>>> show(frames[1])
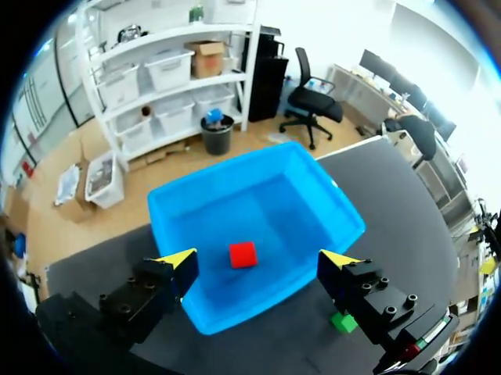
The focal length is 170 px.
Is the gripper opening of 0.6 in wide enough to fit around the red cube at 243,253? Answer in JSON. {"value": false}
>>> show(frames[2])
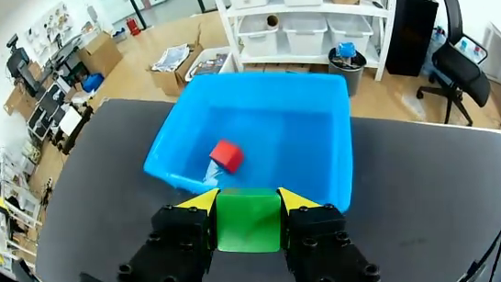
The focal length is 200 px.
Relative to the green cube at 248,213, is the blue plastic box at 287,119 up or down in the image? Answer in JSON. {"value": "up"}
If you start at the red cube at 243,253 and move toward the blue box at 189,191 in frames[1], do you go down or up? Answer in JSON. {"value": "up"}
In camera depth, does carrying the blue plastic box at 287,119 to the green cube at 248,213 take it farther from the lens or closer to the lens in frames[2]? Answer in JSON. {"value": "closer"}
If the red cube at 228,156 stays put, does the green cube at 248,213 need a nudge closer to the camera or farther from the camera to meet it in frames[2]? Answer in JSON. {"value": "farther"}
